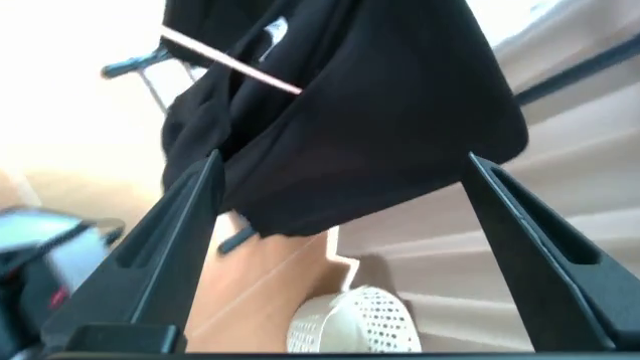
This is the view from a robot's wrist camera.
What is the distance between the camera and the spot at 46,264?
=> 74.2 centimetres.
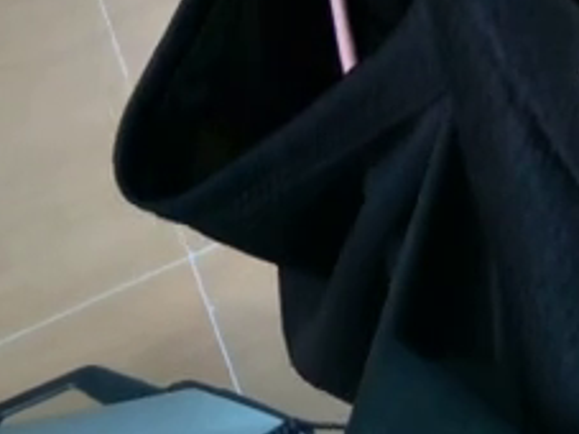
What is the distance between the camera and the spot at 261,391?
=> 124.7 centimetres.
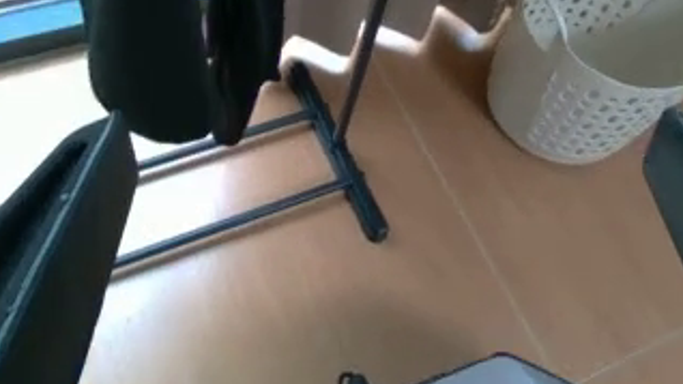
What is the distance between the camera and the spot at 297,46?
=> 146.8 centimetres.
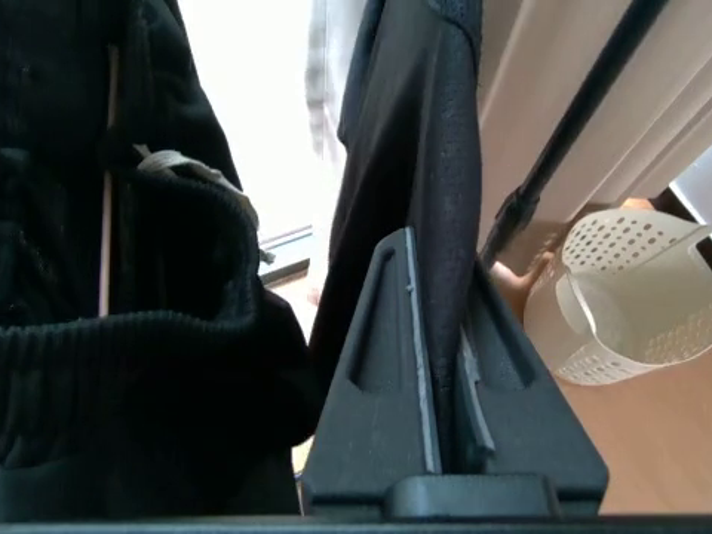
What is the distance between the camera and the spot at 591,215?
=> 111.3 centimetres.
